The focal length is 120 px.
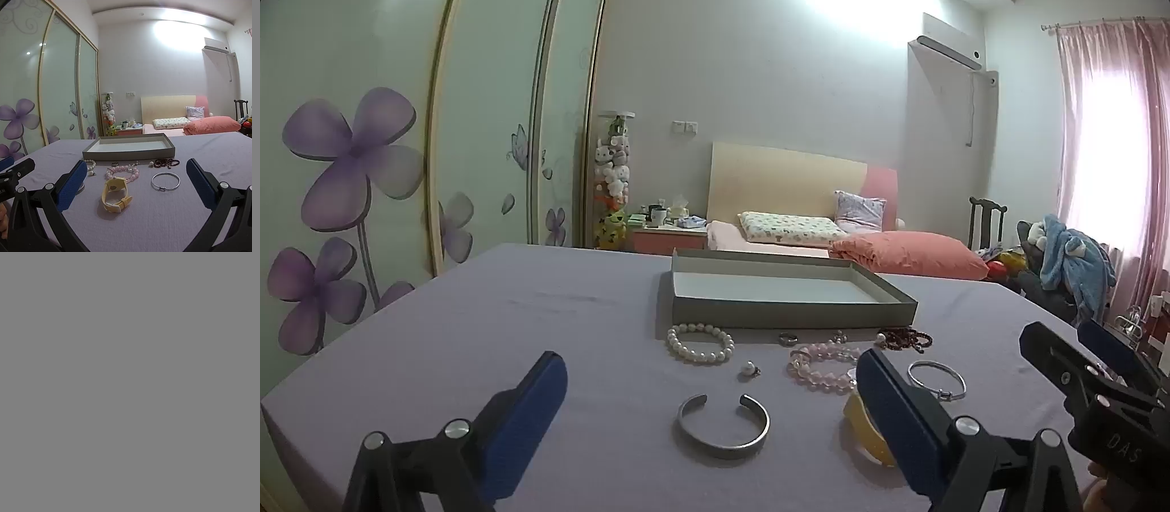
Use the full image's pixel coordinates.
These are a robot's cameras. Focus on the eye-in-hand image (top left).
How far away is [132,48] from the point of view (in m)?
2.226

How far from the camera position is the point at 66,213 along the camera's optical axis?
16.7 centimetres

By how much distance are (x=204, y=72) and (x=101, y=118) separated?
100.16 inches

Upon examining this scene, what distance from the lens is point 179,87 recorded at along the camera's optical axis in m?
2.226

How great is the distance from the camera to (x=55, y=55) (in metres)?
1.064

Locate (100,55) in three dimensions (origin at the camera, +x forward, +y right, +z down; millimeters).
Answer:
(2348, -618, -1600)

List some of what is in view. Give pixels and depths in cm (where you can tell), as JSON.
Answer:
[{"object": "pink bead bracelet", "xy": [122, 171]}, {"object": "thin silver bangle", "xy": [165, 181]}, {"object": "yellow watch", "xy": [115, 194], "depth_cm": 23.1}, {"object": "shallow grey tray", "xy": [129, 152], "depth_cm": 38.1}, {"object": "pink pillow", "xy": [210, 125], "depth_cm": 111.6}]

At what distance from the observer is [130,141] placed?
1.890 feet

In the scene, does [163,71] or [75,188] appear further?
[163,71]

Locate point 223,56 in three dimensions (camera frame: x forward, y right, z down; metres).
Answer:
(1.874, 2.428, -1.787)

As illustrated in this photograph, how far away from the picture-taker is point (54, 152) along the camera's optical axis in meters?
0.502

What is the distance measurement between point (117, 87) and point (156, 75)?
84.7cm

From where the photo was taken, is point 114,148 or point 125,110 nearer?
point 114,148

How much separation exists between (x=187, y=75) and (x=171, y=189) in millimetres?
2588

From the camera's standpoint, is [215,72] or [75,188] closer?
[75,188]

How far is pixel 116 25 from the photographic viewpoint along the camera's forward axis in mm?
2159

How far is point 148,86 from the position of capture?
2327 mm

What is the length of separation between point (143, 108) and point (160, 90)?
1.687ft
